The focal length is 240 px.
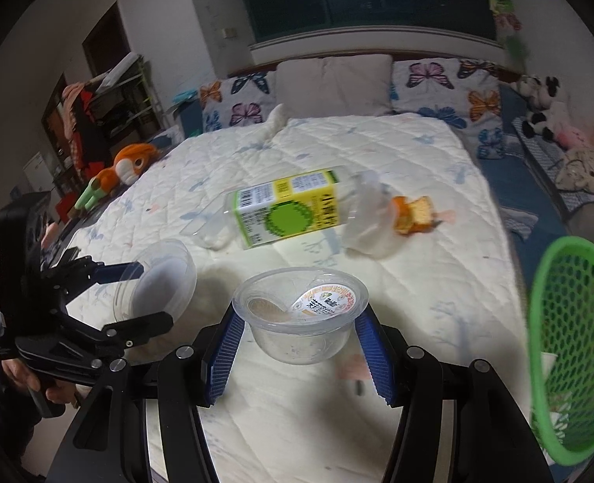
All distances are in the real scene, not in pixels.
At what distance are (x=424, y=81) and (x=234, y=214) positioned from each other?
1.064 m

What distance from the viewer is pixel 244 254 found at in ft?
0.847

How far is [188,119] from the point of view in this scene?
57.54 inches

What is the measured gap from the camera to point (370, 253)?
0.705 feet

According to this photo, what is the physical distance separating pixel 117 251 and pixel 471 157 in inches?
24.85

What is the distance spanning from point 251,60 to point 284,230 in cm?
212.0

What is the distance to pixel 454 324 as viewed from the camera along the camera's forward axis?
153 millimetres

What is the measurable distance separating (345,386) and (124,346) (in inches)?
6.02

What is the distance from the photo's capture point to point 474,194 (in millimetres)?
245

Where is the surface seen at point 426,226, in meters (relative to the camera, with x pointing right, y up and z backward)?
(0.129, 0.015, -0.216)

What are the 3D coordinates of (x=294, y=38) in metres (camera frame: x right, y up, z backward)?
(-0.027, 1.625, -1.425)

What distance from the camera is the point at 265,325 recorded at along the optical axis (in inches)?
3.97

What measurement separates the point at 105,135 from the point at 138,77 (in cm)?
64.8

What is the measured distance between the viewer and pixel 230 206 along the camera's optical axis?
0.232 metres

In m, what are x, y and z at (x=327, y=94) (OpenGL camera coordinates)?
(0.140, 0.684, -0.969)

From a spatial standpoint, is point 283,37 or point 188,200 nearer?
point 188,200

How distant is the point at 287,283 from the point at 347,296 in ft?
0.116

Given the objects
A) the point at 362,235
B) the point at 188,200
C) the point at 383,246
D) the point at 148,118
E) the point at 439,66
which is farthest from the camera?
the point at 148,118

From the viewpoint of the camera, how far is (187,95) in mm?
1387

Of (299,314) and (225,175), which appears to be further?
(225,175)

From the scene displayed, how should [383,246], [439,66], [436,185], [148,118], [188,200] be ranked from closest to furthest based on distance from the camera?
[383,246]
[436,185]
[188,200]
[439,66]
[148,118]

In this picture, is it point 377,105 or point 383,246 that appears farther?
point 377,105

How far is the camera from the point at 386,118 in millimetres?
461
